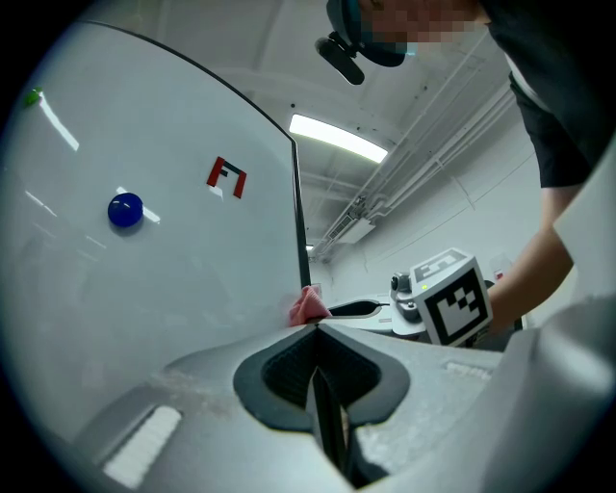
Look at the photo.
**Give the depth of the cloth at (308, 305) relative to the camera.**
0.17 m.

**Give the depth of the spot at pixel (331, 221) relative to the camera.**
3.70 m.

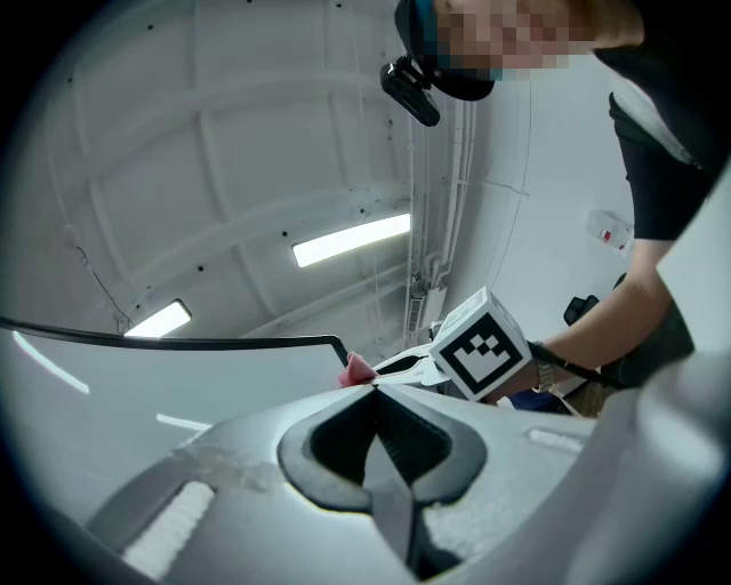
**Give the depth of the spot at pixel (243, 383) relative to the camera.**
0.17 m.

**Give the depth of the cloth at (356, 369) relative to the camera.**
0.21 m.

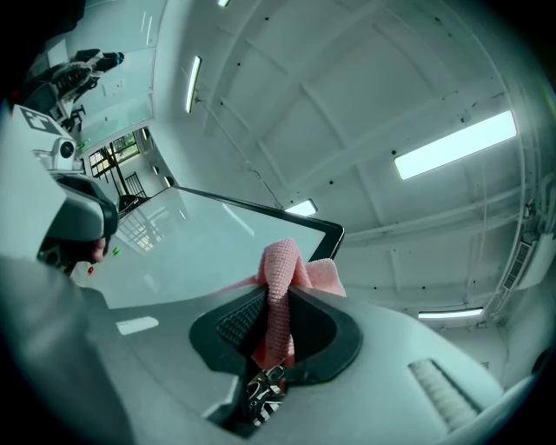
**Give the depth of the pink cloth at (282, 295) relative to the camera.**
0.09 m.

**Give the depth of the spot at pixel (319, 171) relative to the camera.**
2.16 m.

